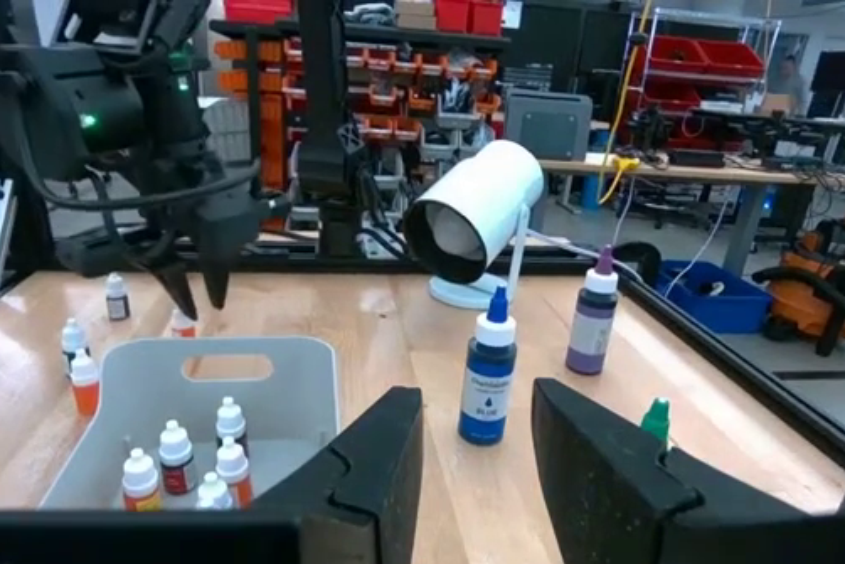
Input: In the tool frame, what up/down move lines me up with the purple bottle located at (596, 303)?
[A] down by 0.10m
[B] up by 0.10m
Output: [A]
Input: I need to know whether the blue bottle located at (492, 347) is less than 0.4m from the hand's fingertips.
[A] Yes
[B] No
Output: [A]
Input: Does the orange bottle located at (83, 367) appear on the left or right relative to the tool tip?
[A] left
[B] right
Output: [A]
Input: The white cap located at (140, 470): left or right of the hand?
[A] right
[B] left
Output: [B]
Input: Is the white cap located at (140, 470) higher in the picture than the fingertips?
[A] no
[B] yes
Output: [A]
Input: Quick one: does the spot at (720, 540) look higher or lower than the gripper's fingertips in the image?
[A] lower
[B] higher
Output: [A]
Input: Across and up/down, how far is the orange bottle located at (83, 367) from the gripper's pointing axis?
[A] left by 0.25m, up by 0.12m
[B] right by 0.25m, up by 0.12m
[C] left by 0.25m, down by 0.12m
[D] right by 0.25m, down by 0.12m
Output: [C]
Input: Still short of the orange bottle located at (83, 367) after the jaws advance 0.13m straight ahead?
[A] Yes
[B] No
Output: [A]
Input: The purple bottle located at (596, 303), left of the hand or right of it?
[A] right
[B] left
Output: [A]
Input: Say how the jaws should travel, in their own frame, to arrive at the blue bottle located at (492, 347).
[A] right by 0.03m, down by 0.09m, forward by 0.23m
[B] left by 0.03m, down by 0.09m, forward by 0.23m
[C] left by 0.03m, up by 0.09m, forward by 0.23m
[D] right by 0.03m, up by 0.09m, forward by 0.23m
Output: [A]
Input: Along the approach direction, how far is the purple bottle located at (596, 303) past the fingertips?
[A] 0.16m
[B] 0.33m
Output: [B]
